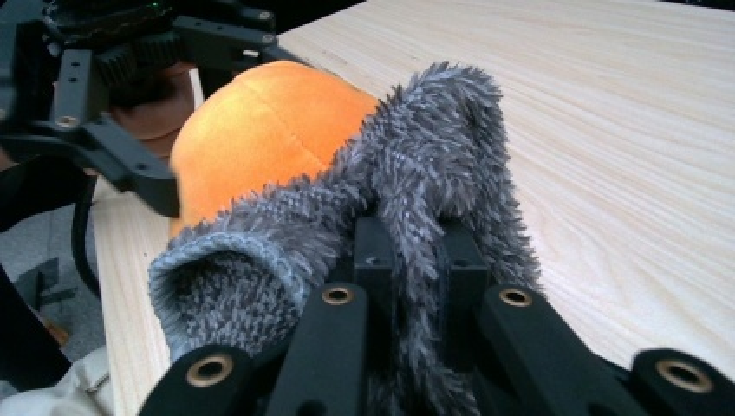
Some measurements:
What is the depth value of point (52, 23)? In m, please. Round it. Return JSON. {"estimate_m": 0.16}
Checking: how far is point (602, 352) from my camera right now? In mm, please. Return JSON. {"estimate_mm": 168}
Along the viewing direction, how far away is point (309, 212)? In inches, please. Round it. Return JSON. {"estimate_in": 4}
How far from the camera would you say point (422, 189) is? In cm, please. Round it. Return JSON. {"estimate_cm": 9}
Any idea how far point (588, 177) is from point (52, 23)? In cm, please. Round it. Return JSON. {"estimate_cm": 29}
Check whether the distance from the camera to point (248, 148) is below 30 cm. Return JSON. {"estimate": true}
